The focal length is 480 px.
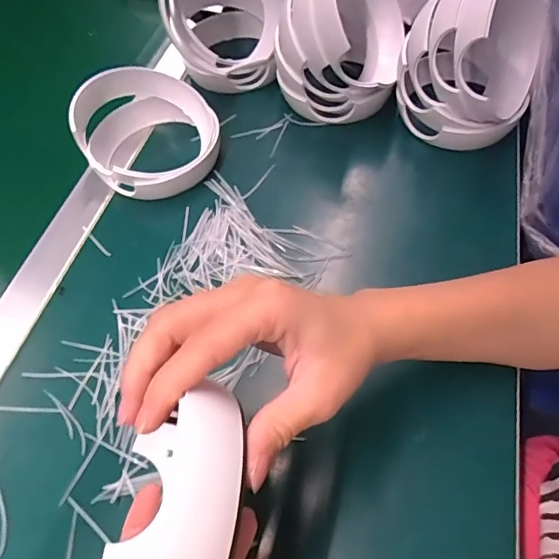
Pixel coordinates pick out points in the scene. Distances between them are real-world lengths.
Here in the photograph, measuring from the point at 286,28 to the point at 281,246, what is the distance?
0.637ft

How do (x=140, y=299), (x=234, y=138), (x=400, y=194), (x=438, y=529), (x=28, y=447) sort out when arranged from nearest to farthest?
(x=438, y=529) < (x=28, y=447) < (x=140, y=299) < (x=400, y=194) < (x=234, y=138)

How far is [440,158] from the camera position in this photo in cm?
43.5

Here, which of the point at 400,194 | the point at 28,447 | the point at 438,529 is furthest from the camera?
the point at 400,194

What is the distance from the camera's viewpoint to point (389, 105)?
459 millimetres

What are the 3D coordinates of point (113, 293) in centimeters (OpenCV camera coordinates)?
(-12.8, 1.1, 38.2)

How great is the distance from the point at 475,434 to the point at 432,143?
26.2cm

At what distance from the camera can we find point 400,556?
10.72 inches

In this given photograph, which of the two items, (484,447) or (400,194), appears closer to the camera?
(484,447)

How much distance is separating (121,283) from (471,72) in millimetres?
390

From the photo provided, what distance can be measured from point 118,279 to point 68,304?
0.042 m

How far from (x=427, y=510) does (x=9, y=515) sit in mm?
249

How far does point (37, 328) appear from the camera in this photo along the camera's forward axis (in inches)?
14.87

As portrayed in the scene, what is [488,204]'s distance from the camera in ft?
1.338

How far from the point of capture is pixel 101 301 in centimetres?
37.9

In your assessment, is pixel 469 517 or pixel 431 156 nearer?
pixel 469 517

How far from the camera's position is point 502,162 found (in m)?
0.431

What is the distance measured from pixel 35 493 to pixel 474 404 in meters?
0.275

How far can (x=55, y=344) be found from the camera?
0.365 m

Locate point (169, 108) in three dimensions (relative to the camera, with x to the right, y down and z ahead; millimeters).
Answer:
(-106, -166, 475)

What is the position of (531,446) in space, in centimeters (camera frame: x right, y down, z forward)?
(24.2, 16.0, 45.1)

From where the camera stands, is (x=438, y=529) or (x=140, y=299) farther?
(x=140, y=299)

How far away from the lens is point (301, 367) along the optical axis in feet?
0.689
